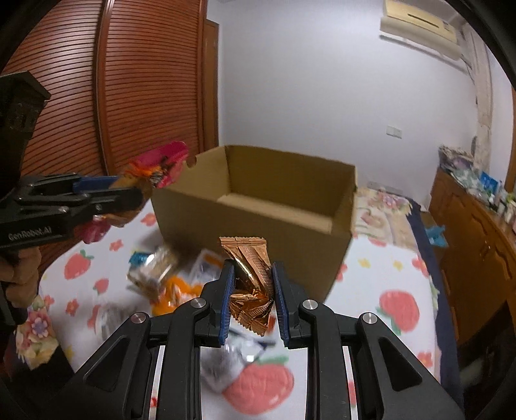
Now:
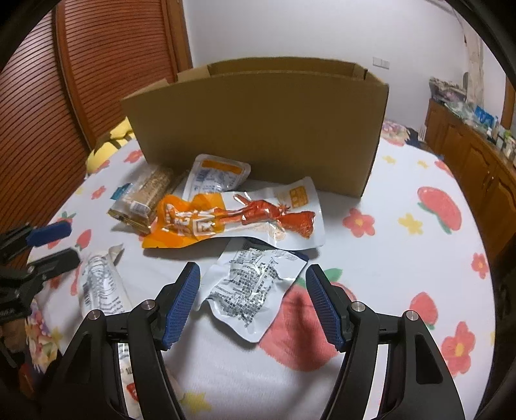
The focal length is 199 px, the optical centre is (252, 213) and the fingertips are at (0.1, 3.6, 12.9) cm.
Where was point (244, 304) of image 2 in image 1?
[216, 367]
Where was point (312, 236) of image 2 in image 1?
[271, 332]
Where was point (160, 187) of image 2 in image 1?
[170, 267]
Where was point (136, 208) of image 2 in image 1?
[150, 281]
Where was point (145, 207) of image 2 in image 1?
[158, 282]
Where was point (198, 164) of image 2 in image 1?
[202, 257]
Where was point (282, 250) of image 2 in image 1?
[248, 338]
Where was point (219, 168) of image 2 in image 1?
[217, 265]
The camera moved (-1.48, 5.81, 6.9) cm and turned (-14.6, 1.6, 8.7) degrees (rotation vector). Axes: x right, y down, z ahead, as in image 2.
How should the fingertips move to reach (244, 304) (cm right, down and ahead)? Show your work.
Match in image 1: (216, 367)
Lens distortion: too large to triangulate
Depth ~ 11.7 cm
Right of the camera ~ -0.5 cm
Down from the camera ~ 5.7 cm
From the fingertips = (right, down, depth) - fingertips = (-0.5, 5.7, 11.7) - (0.1, 3.6, 12.9) = (-0.6, 2.1, -1.2) cm
Would closing now pinch that exact spot? maybe
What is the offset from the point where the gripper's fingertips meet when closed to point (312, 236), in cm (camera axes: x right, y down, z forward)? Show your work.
Match in image 1: (271, 332)
Lens distortion: too large to triangulate
Depth ~ 14.7 cm
Right of the camera ~ 4.6 cm
Down from the camera ~ 1.8 cm
From the fingertips = (right, down, depth) - fingertips = (4.6, 1.8, 14.7) - (0.1, 3.6, 12.9) = (4.5, -1.8, 1.8) cm
Would closing now pinch that exact spot? no
